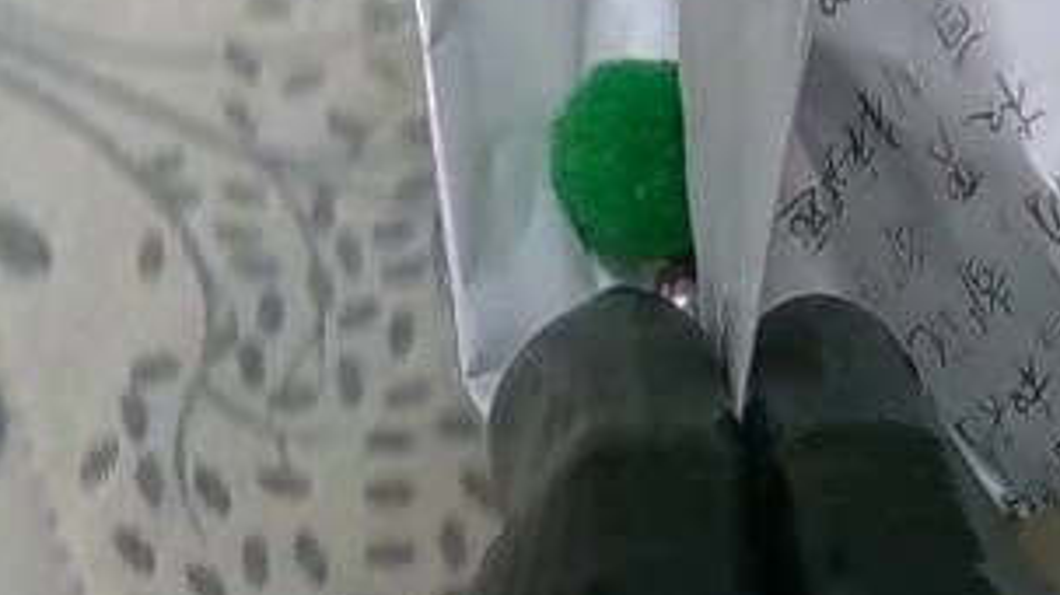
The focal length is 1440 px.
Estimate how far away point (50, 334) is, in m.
0.147
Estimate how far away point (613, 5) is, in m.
0.138
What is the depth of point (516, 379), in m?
0.093
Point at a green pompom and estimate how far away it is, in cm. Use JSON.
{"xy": [617, 138], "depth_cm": 12.2}
